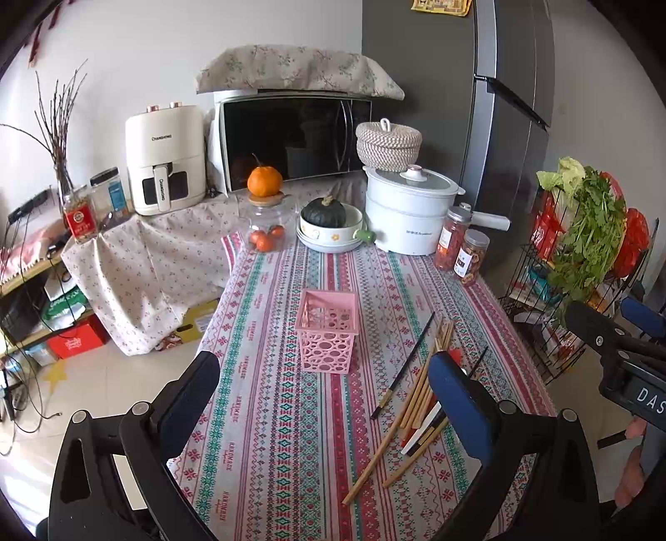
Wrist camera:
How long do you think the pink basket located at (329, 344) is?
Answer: Around 11.7 cm long.
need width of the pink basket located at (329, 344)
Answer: Maybe 7.5 cm.
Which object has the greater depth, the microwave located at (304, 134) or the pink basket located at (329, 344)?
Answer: I'd go with the microwave.
